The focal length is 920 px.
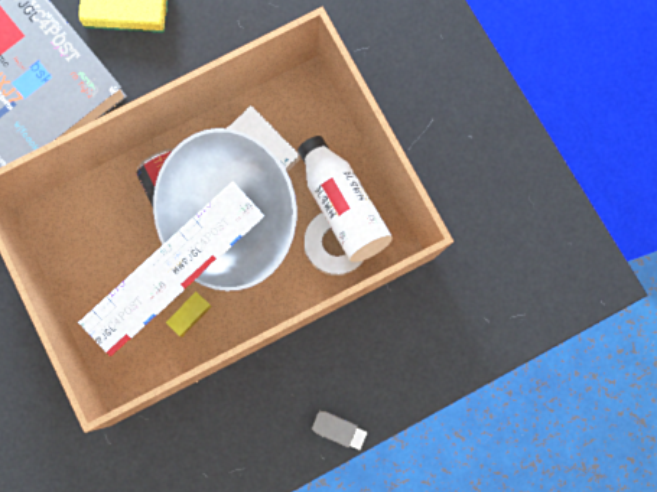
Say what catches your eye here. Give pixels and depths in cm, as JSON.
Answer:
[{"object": "box", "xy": [171, 269], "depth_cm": 85.1}, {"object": "block", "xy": [188, 313], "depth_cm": 93.0}, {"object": "bowl", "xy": [205, 178], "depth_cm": 90.6}, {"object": "bottle", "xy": [342, 201], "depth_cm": 90.8}]

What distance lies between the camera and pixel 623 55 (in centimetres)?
144.2

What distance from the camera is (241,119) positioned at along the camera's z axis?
96.1cm

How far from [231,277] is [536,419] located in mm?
1133

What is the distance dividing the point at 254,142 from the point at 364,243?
147 millimetres

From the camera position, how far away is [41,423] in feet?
3.069

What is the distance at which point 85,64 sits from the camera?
959 mm

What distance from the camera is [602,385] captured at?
186.8 cm

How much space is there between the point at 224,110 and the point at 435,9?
0.848 feet

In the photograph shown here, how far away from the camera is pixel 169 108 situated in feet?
3.017

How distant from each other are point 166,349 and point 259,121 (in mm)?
258

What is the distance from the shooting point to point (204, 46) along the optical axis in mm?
1001

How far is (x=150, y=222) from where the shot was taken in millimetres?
967

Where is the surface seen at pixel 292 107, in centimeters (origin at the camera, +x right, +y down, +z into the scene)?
(-3.9, -15.0, 99.2)

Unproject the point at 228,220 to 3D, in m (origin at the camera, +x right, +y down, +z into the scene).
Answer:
(-0.093, -0.024, 0.854)
